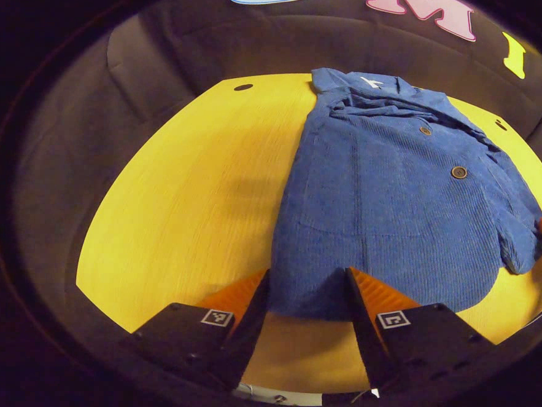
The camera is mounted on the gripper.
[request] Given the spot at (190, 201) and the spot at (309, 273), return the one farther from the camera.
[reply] spot at (190, 201)
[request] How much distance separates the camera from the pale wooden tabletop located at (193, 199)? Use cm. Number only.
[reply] 21.8
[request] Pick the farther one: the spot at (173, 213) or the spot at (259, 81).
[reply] spot at (259, 81)
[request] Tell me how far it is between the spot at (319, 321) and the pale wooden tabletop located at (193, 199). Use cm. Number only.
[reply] 19.0
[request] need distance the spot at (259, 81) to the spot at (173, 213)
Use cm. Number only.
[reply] 46.8
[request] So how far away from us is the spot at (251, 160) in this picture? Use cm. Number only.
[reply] 23.7
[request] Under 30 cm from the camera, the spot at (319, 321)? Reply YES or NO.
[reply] YES.
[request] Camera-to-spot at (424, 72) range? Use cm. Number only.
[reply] 31.4
